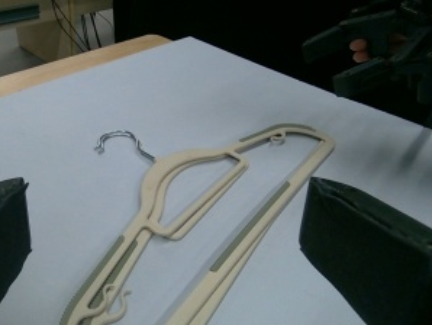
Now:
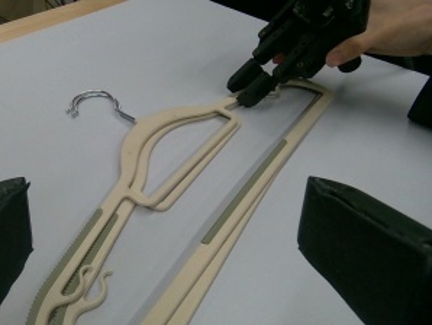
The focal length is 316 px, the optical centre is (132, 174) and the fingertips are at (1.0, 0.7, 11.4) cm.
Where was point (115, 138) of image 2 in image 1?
[136, 174]
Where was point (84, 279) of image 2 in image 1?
[107, 296]
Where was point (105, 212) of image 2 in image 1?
[126, 239]
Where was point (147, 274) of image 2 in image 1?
[161, 295]
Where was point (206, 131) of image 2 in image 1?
[217, 171]
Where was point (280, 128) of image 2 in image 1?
[284, 171]
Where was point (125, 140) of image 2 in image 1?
[145, 176]
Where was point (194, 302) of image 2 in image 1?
[203, 321]
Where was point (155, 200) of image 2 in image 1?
[170, 231]
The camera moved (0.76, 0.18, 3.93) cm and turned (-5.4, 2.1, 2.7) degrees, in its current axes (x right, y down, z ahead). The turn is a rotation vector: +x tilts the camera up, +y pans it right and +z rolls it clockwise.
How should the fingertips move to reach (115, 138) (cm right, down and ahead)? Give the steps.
In image 1: (136, 174)
Lens distortion: small
Corrected for the turn = (136, 174) rotated by (5.4, -2.1, -2.7) degrees = (124, 144)
Disparity in x = 124 - 115 = 9 px, too small to triangulate
Depth by eye ~ 30.1 cm
Right of the camera = (x - centre x) * depth / focal length = (115 - 132) * 30.1 / 316 = -1.6 cm
Down from the camera = (y - centre y) * depth / focal length = (138 - 174) * 30.1 / 316 = -3.4 cm
Offset = (right, down, depth) - fingertips = (-1.6, -3.4, 30.1) - (1.0, 0.7, 11.4) = (-2.6, -4.1, 18.7) cm
Between the fingers? no
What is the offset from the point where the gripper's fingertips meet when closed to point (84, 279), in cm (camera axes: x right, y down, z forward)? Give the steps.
In image 1: (107, 296)
Lens distortion: small
Corrected for the turn = (107, 296) rotated by (5.4, -2.1, -2.7) degrees = (101, 264)
Disparity in x = 101 - 84 = 17 px
Pixels from centre = 101 - 132 = -31 px
Depth = (focal length * move right - pixels from centre * move ahead) / disparity = (316 * 0.76 - (-31) * 3.93) / 17 = (240.16 - (-121.83)) / 17 = 361.99 / 17 = 21.3 cm
Right of the camera = (x - centre x) * depth / focal length = (84 - 132) * 21.3 / 316 = -3.2 cm
Down from the camera = (y - centre y) * depth / focal length = (279 - 174) * 21.3 / 316 = 7.1 cm
Offset = (right, down, depth) - fingertips = (-3.2, 7.1, 21.3) - (1.0, 0.7, 11.4) = (-4.2, 6.4, 9.9) cm
Between the fingers? no
